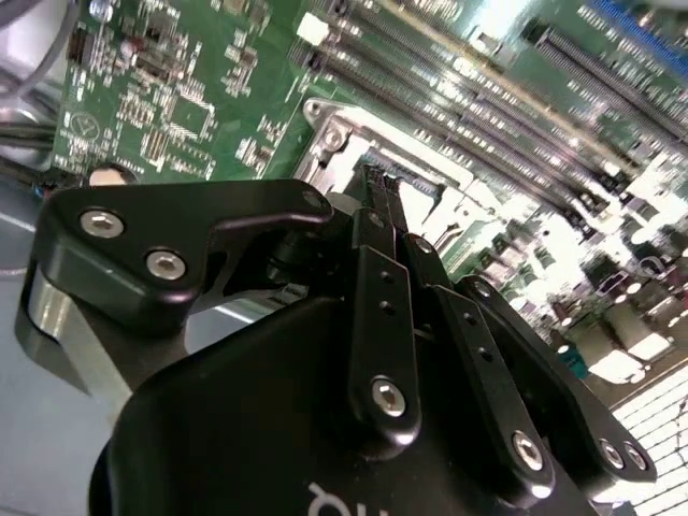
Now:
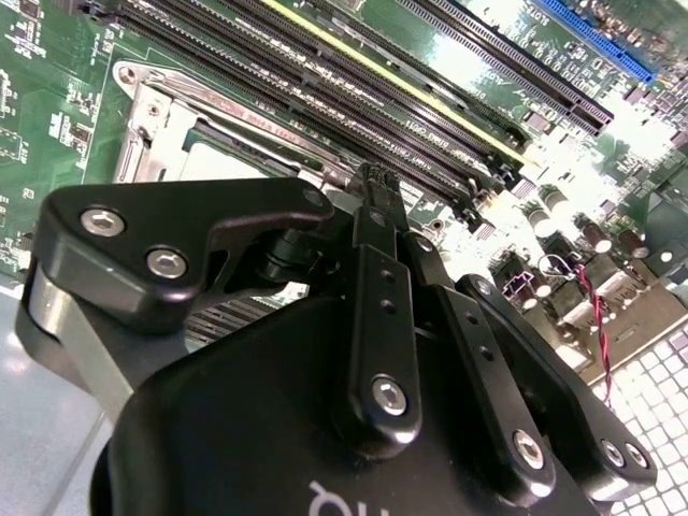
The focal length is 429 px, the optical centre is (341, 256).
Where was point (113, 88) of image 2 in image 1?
[298, 120]
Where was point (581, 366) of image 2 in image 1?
[664, 351]
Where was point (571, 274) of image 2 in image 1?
[662, 274]
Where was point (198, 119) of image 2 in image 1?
[370, 146]
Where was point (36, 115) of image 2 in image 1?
[228, 140]
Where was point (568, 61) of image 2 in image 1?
[673, 103]
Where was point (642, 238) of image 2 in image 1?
out of view
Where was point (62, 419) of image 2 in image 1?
hidden
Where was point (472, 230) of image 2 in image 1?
[586, 237]
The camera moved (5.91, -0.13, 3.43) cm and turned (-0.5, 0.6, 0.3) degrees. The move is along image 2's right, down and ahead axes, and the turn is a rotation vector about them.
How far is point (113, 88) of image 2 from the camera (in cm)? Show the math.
In image 1: (298, 120)
Lens distortion: small
Without the rotation = (298, 120) rotated by (0.5, -0.6, -0.3) degrees = (293, 116)
Disparity in x = 293 − 113 = 180 px
Pixels from centre = 293 − 341 = -48 px
Depth = (focal length × move right − pixels from centre × move ahead) ÷ disparity = (429 × 5.91 − (-48) × 3.43) ÷ 180 = (2535.39 − (-164.64)) ÷ 180 = 2700.03 ÷ 180 = 15.0 cm
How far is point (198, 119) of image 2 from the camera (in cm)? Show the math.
In image 1: (370, 146)
Lens distortion: small
Without the rotation = (370, 146) rotated by (0.5, -0.6, -0.3) degrees = (365, 142)
Disparity in x = 365 − 198 = 167 px
Pixels from centre = 365 − 341 = 24 px
Depth = (focal length × move right − pixels from centre × move ahead) ÷ disparity = (429 × 5.91 − 24 × 3.43) ÷ 167 = (2535.39 − 82.32) ÷ 167 = 2453.07 ÷ 167 = 14.7 cm
